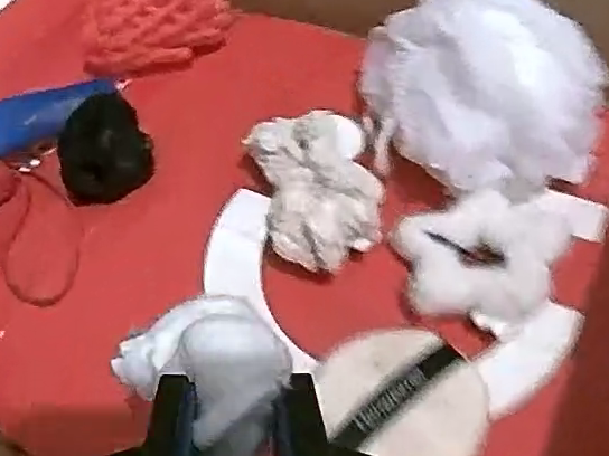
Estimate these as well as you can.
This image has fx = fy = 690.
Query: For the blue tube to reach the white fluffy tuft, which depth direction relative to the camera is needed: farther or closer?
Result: Closer.
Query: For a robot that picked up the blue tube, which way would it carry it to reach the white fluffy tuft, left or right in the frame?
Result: Right.
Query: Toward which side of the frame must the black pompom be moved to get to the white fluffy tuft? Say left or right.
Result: Right.
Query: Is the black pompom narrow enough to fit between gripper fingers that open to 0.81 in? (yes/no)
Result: No.
